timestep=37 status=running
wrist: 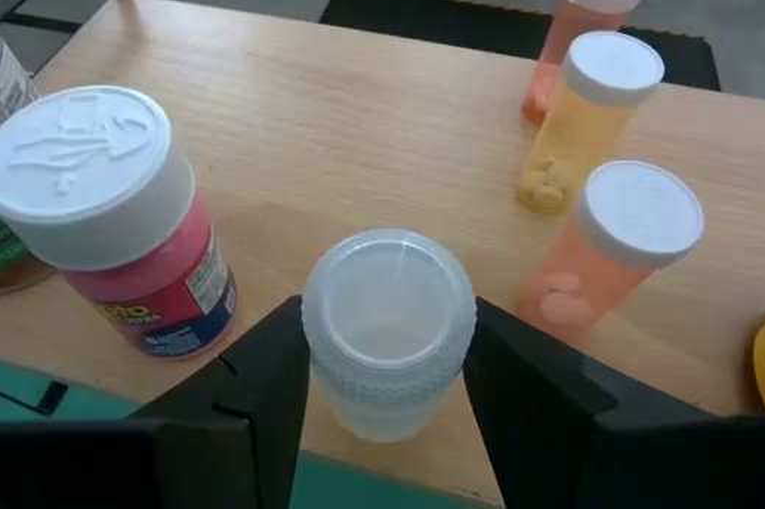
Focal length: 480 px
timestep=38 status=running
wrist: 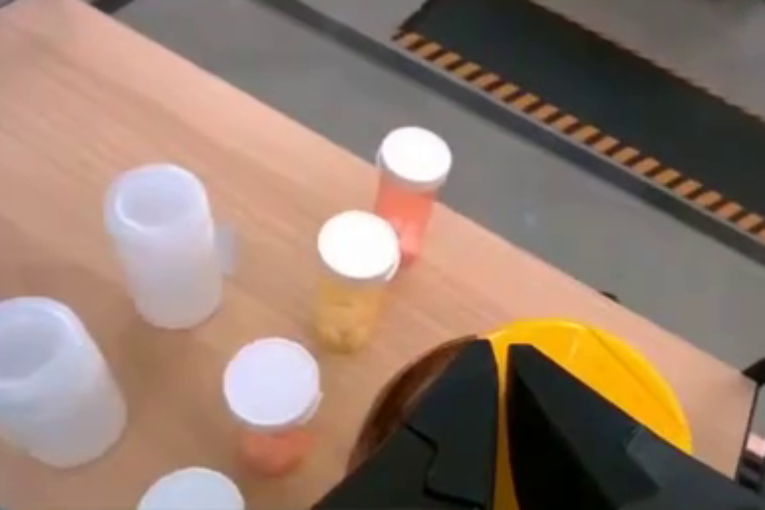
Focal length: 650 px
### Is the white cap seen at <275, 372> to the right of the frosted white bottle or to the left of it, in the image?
right

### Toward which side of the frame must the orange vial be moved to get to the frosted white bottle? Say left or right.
left

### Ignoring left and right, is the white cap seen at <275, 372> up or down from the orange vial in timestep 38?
down

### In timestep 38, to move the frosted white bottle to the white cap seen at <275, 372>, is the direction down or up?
down

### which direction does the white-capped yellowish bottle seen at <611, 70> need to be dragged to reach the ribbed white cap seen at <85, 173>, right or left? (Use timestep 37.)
left

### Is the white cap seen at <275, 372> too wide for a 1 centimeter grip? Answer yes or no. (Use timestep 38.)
yes

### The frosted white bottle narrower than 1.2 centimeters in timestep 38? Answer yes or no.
no

